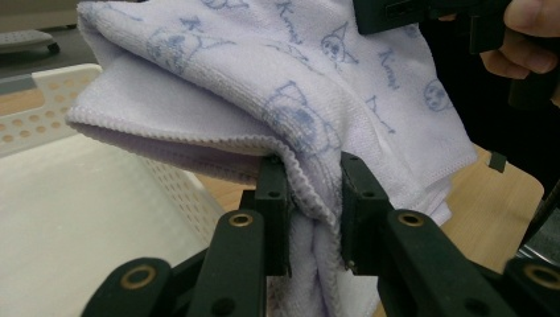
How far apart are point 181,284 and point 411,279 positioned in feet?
0.158

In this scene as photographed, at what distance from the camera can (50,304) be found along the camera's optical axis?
229 mm

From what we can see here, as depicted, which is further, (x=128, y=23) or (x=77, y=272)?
(x=77, y=272)

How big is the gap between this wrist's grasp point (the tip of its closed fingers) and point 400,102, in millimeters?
106

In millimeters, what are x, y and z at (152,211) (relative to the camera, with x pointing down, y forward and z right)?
(55, 298, -133)

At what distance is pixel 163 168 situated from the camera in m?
0.280

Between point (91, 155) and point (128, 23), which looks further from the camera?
point (91, 155)

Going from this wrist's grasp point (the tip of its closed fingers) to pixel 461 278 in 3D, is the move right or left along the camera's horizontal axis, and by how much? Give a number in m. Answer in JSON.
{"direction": "right", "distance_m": 0.023}

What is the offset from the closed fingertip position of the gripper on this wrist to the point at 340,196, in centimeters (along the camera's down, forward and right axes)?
(0.4, -2.5, 0.9)

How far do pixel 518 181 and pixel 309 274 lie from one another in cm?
46.0

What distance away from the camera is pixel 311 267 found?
0.089 m

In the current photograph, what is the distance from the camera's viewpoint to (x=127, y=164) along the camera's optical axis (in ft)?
1.109

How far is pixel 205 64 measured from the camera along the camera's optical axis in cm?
9.2

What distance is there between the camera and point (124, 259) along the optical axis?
0.260 meters

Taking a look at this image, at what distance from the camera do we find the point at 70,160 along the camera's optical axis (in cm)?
33.1

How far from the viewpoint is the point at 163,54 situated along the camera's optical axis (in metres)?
0.094

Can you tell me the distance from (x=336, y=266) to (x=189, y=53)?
3.22 inches

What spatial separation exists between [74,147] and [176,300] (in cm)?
36.7

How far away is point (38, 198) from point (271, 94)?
1.059 ft

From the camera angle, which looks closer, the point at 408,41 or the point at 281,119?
the point at 281,119

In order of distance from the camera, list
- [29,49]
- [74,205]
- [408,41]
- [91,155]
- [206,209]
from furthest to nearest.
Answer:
[29,49] → [91,155] → [74,205] → [206,209] → [408,41]

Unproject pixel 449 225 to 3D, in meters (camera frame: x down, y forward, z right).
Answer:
(0.077, 0.332, 0.197)

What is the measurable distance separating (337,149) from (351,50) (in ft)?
0.356

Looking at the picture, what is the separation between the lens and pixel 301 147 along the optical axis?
0.087m

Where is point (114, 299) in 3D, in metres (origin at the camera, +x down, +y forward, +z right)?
(0.025, 0.050, -0.029)

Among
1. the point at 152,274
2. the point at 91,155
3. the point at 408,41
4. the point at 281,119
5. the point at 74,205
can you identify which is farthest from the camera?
the point at 91,155

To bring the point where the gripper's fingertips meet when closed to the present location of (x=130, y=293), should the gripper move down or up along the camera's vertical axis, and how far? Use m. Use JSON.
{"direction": "down", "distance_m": 0.017}
